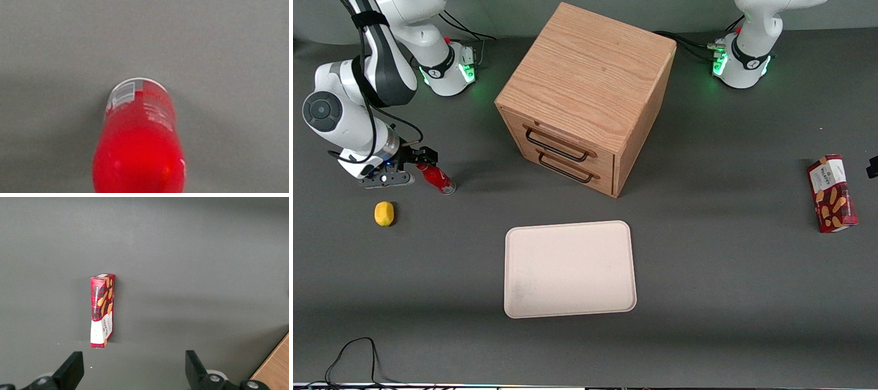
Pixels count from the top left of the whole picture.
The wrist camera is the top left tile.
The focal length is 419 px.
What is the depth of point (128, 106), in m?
0.267
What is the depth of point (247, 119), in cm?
33.8
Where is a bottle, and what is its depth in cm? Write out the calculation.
Location: (140, 163)
Opposite edges: (94, 187), (183, 187)
Size in the image = 183 − 94 = 89 px
Real size ≈ 4.5 cm
Depth = focal length × real size / size in the image = 419 × 4.5 / 89 = 21.2 cm
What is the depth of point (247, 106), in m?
0.334
